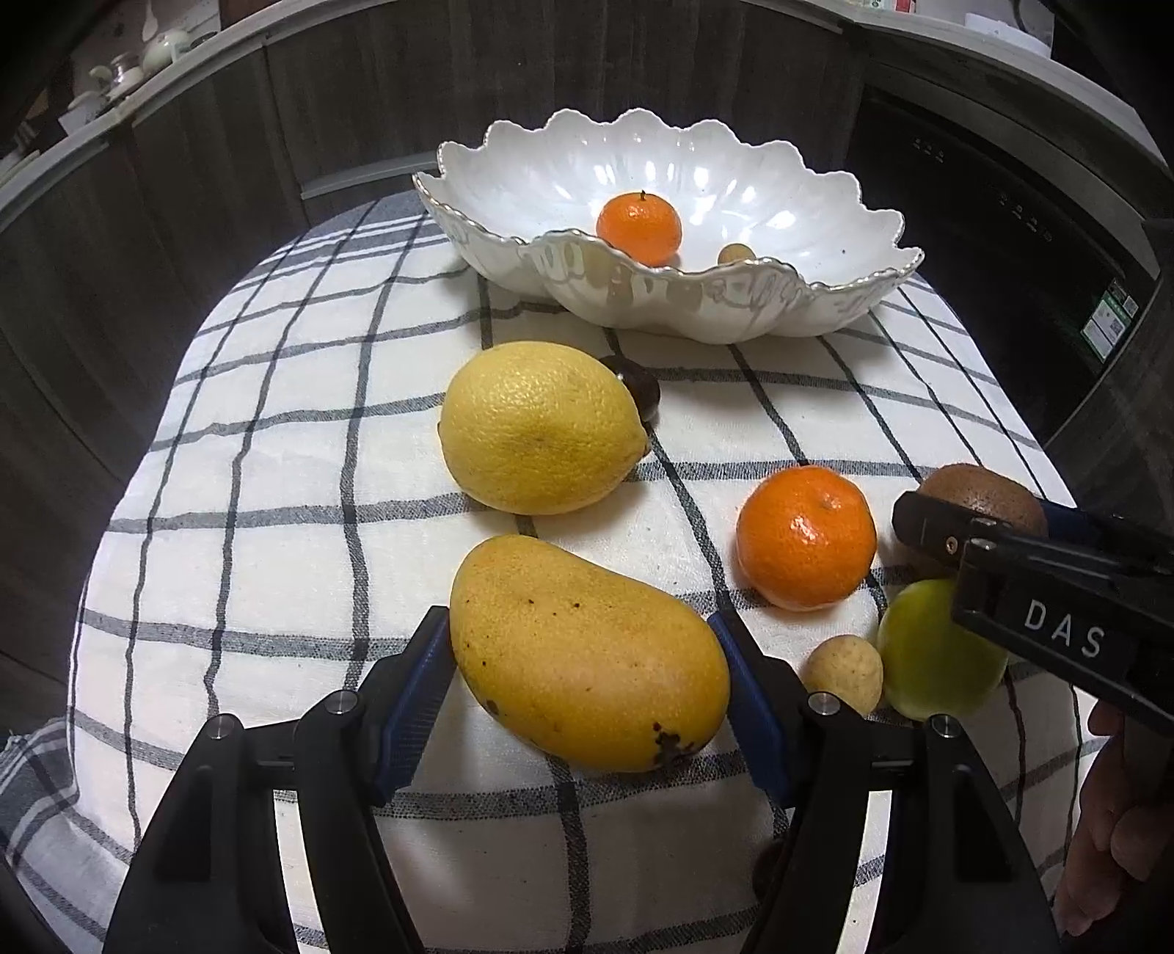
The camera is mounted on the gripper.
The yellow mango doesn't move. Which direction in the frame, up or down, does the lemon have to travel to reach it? Down.
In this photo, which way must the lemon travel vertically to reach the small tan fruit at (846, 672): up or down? Down.
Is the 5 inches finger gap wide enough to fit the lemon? Yes.
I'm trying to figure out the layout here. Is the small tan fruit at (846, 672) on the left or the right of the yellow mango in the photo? Right.
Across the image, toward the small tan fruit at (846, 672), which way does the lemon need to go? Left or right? Right.
